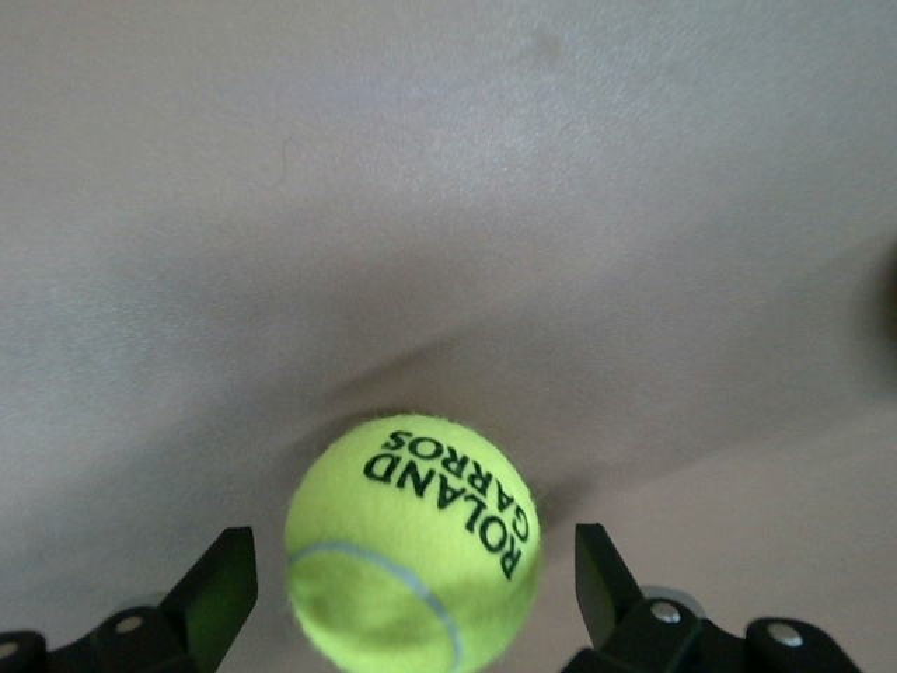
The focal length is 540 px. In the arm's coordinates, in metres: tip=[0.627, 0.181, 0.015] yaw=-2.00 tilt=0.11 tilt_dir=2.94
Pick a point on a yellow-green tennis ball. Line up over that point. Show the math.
Yellow-green tennis ball: pixel (415, 561)
Spot straight below the gripper: (416, 536)
Offset right in the picture ≈ 0.002 m
Offset up in the picture ≈ 0.020 m (as if seen from straight overhead; perspective puts the point's pixel below the landing spot)
Picture right, in the arm's axes = (cos(yaw), sin(yaw)) = (cos(-2.00), sin(-2.00)) = (-0.416, -0.909)
Picture up, in the arm's axes = (-sin(yaw), cos(yaw)) = (0.909, -0.416)
Move = offset right × picture right + offset up × picture up = 0.002 × (-0.416, -0.909) + 0.020 × (0.909, -0.416) = (0.017, -0.010) m
Target = tip + move = (0.627, 0.181) + (0.017, -0.010) = (0.644, 0.171) m
Distance to move = √(0.017² + (-0.010)²) = 0.01972 m
Lined up before the move (within 0.02 m)? 0.01972 < 0.02, so yes
